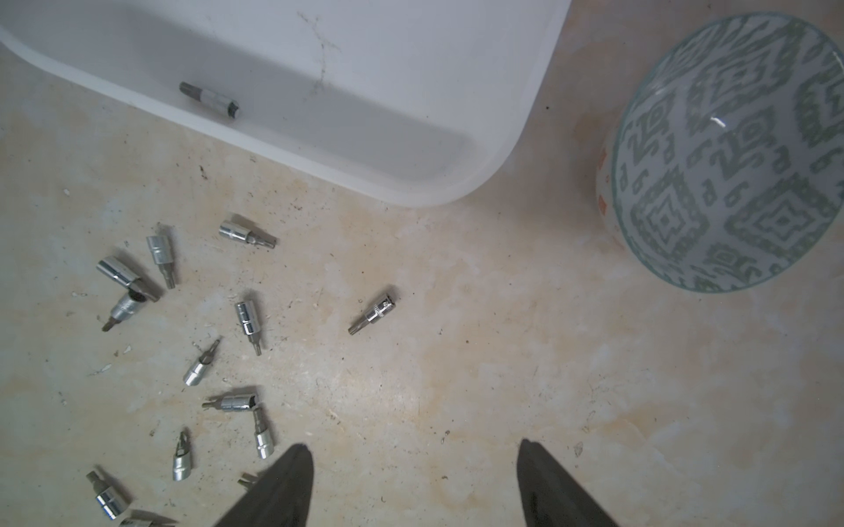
- The grey-green patterned bowl at (722, 171) — how much sideways and how much up or down to line up? A rough figure will do. Say it as you would aloud.
- Right by eighteen centimetres, up by six centimetres.
- How far in front of the tool tip does the grey-green patterned bowl at (722, 171) sit along the gripper's axis, ignoring sideways offset? A rough figure will do. Say it as you would aloud.
- Thirteen centimetres.
